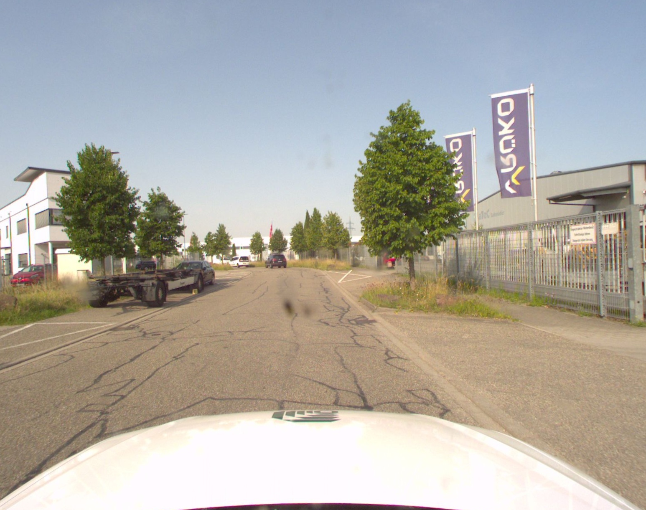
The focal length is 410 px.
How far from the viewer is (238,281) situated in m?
26.8

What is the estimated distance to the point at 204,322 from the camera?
1003 centimetres

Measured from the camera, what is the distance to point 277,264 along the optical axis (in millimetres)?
47096

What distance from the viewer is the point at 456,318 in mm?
8916

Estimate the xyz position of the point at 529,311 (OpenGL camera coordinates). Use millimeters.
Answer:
(4640, -1275, -9473)

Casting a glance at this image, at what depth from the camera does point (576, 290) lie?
30.6ft

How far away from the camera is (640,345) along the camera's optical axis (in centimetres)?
616

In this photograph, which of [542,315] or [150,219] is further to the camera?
[150,219]

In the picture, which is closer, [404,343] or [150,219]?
[404,343]

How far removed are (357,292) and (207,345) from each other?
32.0ft

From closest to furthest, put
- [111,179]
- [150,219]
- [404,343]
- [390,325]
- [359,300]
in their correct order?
[404,343] < [390,325] < [359,300] < [111,179] < [150,219]

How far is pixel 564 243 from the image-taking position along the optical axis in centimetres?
1003

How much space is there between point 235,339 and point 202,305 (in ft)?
21.7

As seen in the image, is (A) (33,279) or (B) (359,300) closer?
(B) (359,300)

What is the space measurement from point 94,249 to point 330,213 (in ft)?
81.7

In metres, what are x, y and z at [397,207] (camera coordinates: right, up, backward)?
(2.12, 1.35, -11.92)

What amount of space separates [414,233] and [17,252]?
51580 millimetres

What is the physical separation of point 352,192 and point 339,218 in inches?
989

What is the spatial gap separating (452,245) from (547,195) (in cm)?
3483

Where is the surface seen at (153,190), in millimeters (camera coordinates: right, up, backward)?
(-9932, 3710, -23158)

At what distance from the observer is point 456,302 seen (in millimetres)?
9738

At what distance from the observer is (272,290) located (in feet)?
60.1

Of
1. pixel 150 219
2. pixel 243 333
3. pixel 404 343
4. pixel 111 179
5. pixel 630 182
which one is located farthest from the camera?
pixel 630 182
